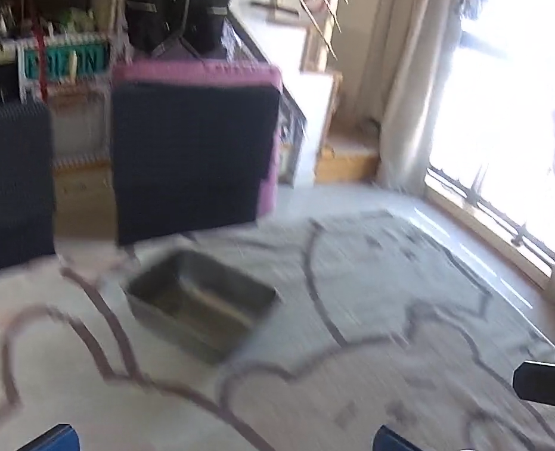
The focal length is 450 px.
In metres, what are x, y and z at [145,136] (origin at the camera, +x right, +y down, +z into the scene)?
(-0.284, -0.206, 0.951)

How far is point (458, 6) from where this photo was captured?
2462mm

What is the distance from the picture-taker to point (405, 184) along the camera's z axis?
114.09 inches

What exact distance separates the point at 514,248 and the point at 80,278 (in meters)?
2.555

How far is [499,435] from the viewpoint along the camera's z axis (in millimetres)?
393

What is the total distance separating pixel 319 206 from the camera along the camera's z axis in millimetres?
2480

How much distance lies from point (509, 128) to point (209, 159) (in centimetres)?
222.5

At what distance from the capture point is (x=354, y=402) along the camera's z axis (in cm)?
40.2

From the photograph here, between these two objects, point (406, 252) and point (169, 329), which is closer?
point (169, 329)

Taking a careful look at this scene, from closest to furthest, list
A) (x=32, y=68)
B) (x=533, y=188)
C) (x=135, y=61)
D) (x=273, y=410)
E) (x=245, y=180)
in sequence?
(x=273, y=410) < (x=245, y=180) < (x=32, y=68) < (x=135, y=61) < (x=533, y=188)

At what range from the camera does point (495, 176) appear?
8.682ft

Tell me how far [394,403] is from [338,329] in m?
0.110

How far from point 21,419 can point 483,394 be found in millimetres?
476

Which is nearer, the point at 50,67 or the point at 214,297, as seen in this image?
the point at 214,297

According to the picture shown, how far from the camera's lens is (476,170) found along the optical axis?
2.764 metres

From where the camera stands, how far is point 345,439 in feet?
1.188

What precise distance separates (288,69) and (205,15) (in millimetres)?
590

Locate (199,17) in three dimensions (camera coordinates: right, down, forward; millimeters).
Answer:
(-304, -922, 1775)

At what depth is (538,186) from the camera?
2365mm

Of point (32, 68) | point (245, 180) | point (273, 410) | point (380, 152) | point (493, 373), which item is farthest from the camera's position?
point (380, 152)

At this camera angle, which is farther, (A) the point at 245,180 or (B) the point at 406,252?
(A) the point at 245,180

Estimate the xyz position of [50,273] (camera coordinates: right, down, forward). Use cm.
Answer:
(-26.5, 4.7, 47.5)

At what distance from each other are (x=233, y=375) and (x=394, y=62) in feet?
9.587
